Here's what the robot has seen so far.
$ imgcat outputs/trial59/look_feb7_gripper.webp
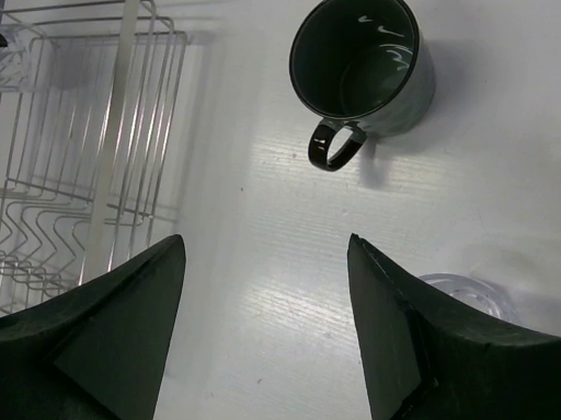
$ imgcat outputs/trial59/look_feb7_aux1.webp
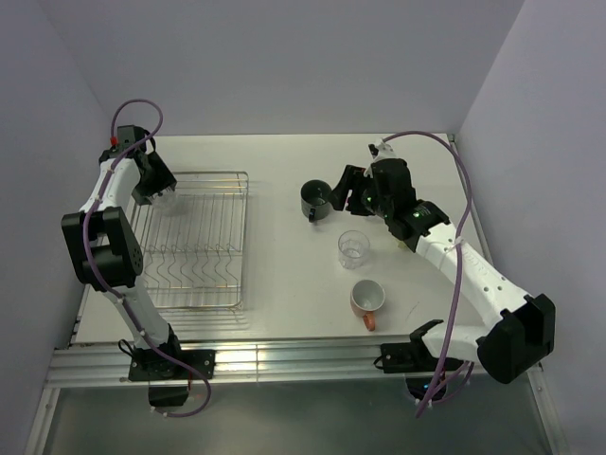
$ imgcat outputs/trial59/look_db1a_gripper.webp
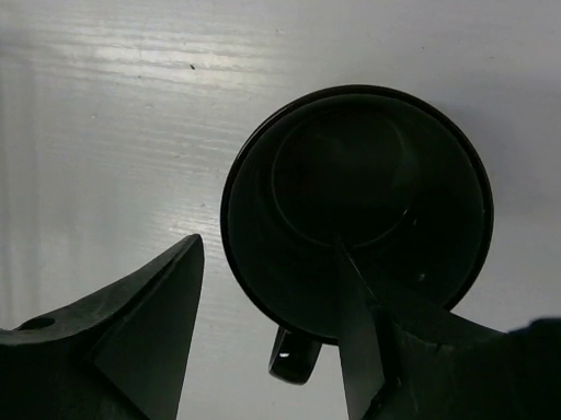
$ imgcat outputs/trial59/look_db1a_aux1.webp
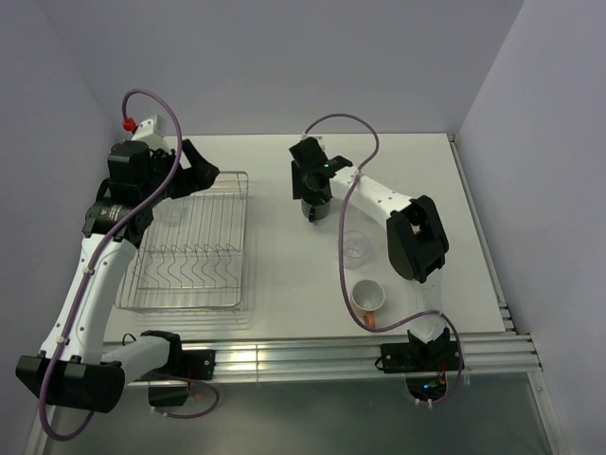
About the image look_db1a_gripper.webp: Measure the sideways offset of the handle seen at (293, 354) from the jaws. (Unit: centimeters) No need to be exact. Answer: Something like 1 cm to the right.
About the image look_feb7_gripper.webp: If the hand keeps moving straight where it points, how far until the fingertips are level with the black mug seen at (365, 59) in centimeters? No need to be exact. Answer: Close to 24 cm.
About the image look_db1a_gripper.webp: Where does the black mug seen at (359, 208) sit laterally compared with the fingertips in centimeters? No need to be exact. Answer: Maybe 5 cm to the right.
